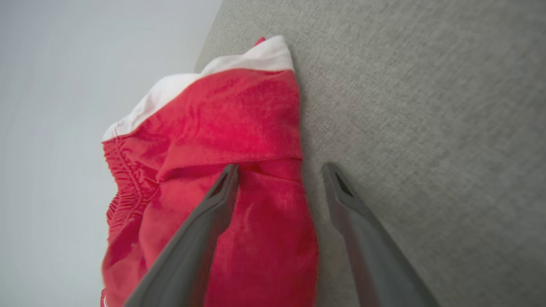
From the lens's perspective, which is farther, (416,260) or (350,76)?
(350,76)

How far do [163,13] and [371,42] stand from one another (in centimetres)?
38.3

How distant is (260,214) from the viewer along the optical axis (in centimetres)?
9.7

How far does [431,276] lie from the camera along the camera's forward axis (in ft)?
0.222

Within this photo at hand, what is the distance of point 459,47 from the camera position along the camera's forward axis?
69mm

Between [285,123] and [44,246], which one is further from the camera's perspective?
[44,246]

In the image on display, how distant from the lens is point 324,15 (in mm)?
112

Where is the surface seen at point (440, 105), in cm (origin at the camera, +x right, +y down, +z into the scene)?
(5.8, -1.6, 7.1)

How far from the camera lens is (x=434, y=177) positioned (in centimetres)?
7.0

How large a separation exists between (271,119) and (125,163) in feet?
0.358

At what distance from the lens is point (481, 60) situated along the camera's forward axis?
0.065 meters

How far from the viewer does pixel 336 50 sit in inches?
4.05

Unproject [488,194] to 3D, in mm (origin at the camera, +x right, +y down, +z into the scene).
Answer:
(65, 13, 61)

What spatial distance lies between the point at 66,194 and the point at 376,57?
25.55 inches

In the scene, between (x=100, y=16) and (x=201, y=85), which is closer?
(x=201, y=85)

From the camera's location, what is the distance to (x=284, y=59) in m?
0.118

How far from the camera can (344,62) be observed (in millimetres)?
99

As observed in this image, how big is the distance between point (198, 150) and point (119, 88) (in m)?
0.377

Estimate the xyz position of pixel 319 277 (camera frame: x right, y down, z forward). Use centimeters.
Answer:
(2.1, 5.6, 9.4)

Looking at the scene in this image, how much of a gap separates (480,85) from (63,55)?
0.489 metres

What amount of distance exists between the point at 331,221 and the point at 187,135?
9.4 cm

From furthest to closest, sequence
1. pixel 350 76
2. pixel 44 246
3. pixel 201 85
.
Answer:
pixel 44 246 → pixel 201 85 → pixel 350 76

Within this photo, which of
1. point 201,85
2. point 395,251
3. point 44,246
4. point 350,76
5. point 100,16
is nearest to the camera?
point 395,251
